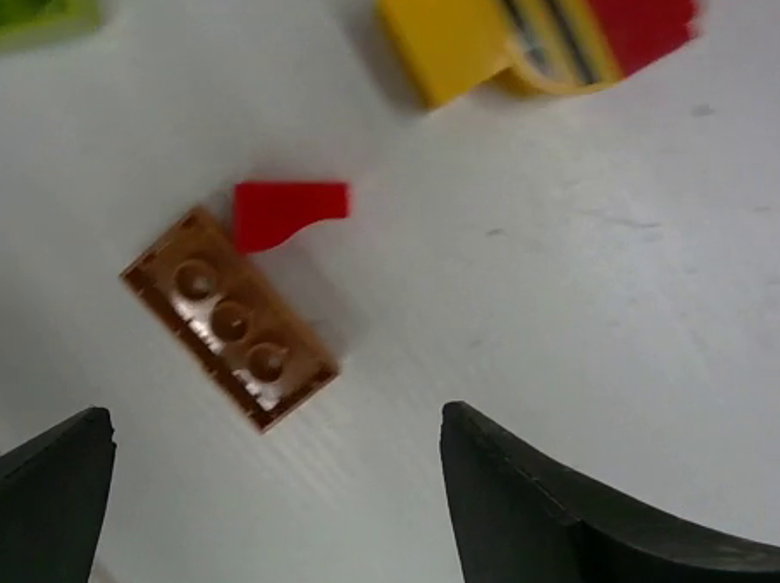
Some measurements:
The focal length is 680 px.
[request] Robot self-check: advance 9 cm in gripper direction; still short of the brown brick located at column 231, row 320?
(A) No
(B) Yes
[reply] (A)
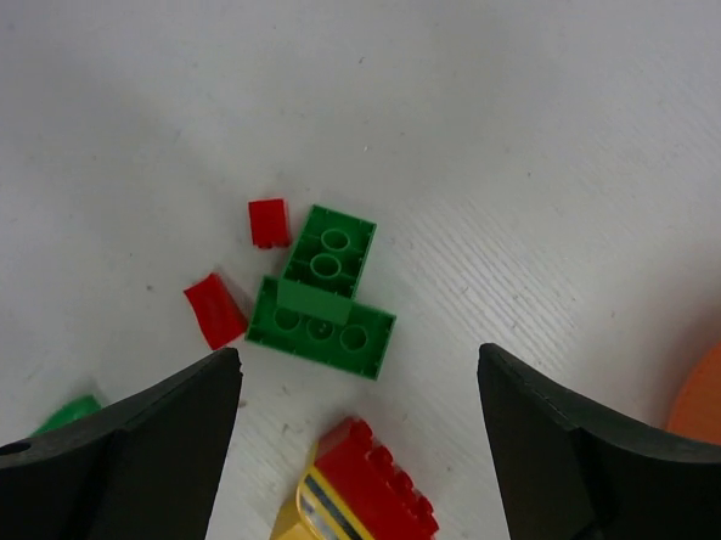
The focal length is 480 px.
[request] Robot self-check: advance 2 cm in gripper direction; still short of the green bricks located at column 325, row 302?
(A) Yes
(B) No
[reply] (A)
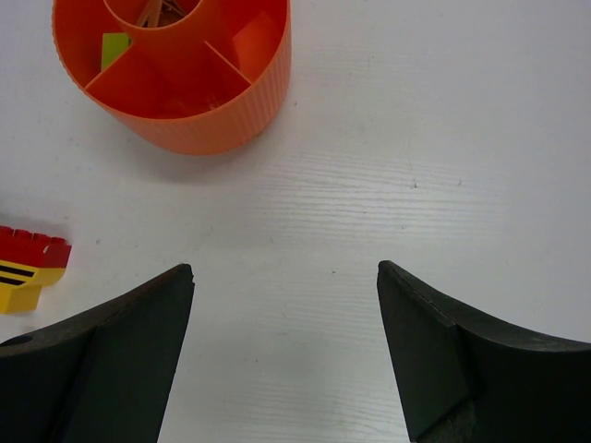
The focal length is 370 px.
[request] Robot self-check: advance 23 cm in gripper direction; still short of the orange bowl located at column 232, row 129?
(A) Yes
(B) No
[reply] (B)
